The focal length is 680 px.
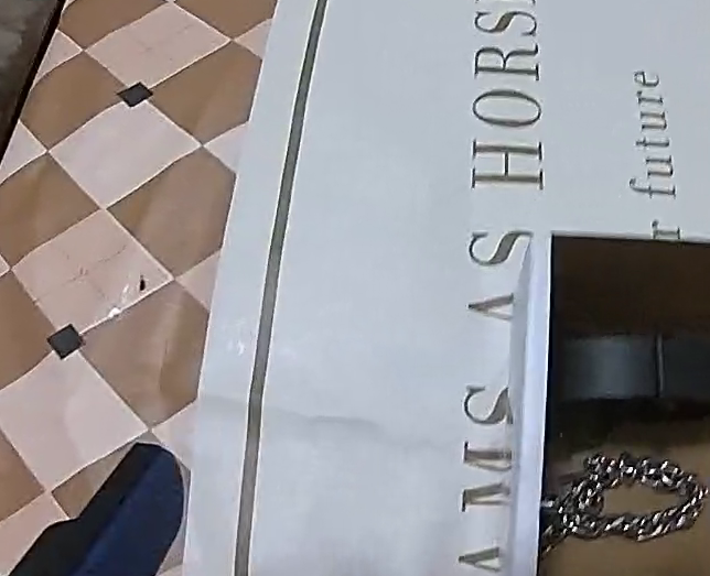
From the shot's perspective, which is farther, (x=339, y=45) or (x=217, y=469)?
(x=339, y=45)

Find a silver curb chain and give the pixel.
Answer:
[633, 500]

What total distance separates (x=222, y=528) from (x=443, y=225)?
5.51 inches

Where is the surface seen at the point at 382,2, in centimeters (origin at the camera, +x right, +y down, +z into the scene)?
(1.0, -13.6, 30.4)

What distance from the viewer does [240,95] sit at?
0.29m

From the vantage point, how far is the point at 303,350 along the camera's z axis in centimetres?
24.7

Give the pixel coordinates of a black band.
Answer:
[649,373]

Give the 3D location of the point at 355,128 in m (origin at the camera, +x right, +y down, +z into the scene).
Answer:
(0.000, -0.067, 0.279)

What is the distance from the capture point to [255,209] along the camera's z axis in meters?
0.27

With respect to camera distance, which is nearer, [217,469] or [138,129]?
[217,469]

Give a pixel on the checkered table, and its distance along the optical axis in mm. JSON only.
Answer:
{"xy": [87, 280], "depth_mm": 269}

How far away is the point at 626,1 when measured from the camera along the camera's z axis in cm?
28.9

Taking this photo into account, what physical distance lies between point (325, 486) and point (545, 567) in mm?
80

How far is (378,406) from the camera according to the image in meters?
0.24

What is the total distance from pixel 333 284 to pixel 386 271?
2.0cm

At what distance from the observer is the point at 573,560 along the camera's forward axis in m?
0.21

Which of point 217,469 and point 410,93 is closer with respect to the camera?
point 217,469

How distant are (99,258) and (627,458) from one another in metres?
0.22

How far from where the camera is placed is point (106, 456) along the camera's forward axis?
24.1cm

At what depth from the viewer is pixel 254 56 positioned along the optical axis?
30.0cm
